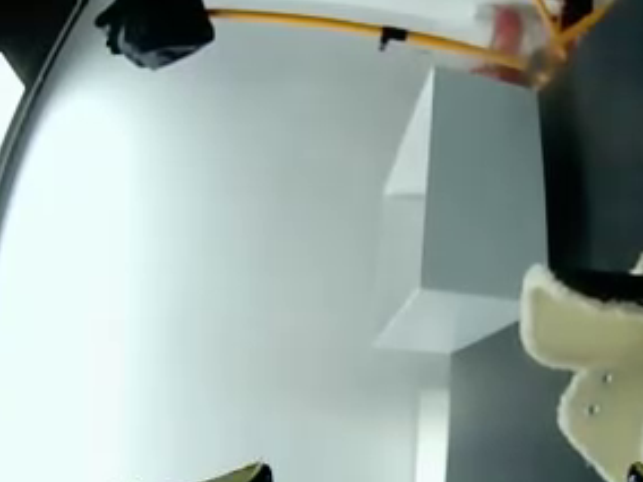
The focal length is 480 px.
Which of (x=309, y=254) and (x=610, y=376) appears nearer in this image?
(x=610, y=376)

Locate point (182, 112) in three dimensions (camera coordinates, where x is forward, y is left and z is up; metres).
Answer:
(1.963, 0.620, 0.556)

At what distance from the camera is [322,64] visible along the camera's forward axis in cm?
202.3

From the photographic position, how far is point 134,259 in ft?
5.865

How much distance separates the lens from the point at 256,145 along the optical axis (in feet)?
6.263

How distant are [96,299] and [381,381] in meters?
1.160

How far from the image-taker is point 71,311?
5.695ft

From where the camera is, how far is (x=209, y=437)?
5.261ft

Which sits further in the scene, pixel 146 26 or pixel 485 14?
pixel 485 14

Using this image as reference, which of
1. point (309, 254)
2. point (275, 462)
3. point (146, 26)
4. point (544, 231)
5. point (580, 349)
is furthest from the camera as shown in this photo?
point (309, 254)

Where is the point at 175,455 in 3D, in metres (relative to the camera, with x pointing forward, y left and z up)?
(1.587, 0.580, -0.750)

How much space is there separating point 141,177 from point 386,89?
1082mm

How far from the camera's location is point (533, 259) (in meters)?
0.468

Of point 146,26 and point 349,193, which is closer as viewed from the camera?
point 146,26

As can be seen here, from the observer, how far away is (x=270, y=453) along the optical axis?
1.585 m

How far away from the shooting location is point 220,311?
172.9 centimetres

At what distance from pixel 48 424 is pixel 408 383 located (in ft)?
4.844

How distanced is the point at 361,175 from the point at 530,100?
1.335 m

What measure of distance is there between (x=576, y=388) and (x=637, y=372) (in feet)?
0.112

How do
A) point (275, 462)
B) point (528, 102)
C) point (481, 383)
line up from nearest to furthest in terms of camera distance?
point (528, 102) < point (481, 383) < point (275, 462)

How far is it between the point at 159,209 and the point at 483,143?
156.4 cm

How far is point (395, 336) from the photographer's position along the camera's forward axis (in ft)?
2.193

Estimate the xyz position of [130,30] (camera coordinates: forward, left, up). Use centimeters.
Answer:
(139.1, 67.0, 69.4)
